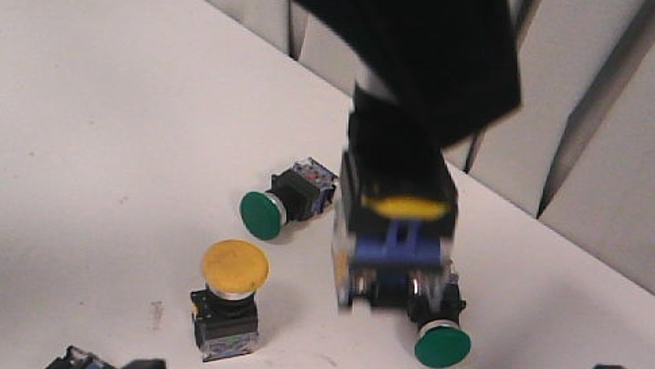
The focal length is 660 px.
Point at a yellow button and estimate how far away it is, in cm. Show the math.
Location: (234, 264)
Edge pixels: (203, 266), (268, 266)
Span in the image = 268 - 203 = 65 px
Physical span ~ 3.6 cm
Distance = focal length * physical span / span in the image = 660 * 3.6 / 65 = 36.6 cm
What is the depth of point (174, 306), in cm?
44.7
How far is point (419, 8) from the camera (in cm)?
13.3
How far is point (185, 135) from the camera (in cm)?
56.7
